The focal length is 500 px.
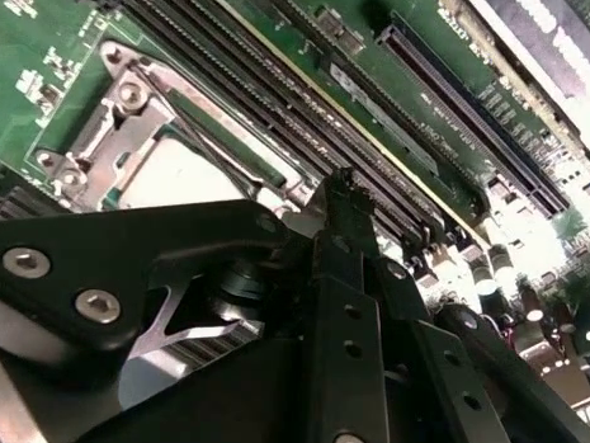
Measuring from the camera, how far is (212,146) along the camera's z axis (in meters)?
0.18

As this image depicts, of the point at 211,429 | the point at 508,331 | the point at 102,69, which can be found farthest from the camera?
the point at 508,331

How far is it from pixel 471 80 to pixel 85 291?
5.30 inches

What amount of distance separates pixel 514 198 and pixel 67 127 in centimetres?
16.7

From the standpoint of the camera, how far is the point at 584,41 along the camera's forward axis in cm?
8.6

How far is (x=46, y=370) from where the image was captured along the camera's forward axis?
70 mm

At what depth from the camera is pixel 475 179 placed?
180mm

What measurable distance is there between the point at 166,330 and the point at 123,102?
10.1 cm

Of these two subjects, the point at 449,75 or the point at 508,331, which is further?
the point at 508,331

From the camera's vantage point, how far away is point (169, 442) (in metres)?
0.06

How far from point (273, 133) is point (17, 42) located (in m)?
0.09

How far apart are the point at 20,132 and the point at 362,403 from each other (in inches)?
6.98

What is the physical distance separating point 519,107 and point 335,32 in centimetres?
6.5

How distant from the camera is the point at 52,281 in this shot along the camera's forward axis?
2.86 inches

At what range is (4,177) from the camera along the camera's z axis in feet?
0.65

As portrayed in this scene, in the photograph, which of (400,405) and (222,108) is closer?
(400,405)

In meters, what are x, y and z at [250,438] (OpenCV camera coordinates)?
(-0.006, 0.029, 0.067)

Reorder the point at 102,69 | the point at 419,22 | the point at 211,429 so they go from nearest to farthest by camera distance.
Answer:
the point at 211,429 < the point at 419,22 < the point at 102,69

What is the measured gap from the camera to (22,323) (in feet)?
0.22

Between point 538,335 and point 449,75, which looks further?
point 538,335

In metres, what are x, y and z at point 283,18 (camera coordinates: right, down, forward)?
(-0.003, -0.058, 0.146)

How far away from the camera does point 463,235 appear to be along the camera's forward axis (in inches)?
7.05

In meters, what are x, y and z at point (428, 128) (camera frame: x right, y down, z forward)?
(0.046, -0.032, 0.172)
